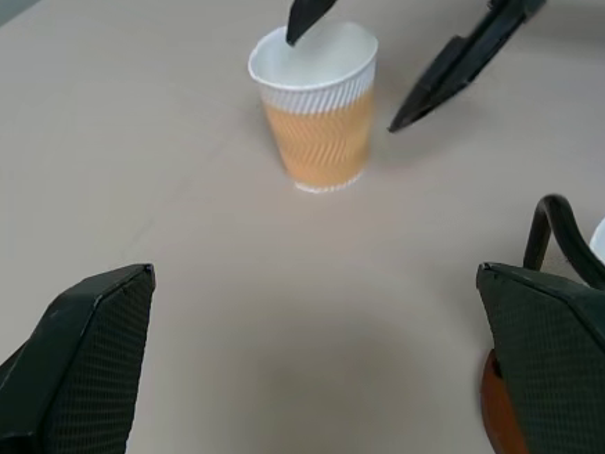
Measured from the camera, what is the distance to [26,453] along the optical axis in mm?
57

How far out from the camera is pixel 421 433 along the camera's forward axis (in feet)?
0.798

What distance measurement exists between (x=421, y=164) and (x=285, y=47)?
0.111m

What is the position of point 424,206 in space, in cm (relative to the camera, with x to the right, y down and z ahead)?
(7.2, -1.2, 33.1)

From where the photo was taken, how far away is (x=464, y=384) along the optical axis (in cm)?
25.6

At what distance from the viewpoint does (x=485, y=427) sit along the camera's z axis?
0.792 ft

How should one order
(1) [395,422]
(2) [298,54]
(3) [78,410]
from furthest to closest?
(2) [298,54]
(1) [395,422]
(3) [78,410]

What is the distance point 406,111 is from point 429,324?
10.9 cm

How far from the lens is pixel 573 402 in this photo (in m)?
0.076

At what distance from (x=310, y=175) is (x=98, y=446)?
0.281m

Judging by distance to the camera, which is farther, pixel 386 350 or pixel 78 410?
pixel 386 350

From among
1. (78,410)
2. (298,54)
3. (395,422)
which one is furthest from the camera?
(298,54)

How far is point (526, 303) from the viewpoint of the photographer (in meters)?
0.090

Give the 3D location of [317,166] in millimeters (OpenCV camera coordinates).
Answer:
(9, -37, 336)

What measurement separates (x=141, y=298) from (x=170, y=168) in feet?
1.002

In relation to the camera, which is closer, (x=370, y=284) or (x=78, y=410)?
(x=78, y=410)

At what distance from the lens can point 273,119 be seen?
32.0 cm

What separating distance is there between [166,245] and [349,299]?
0.403 feet

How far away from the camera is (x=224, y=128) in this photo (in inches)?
16.09

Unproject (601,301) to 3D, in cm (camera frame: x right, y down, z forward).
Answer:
(4.2, 1.0, 7.9)

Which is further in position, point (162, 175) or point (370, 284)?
point (162, 175)

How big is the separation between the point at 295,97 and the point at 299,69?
47 mm

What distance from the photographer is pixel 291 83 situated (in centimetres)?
33.4
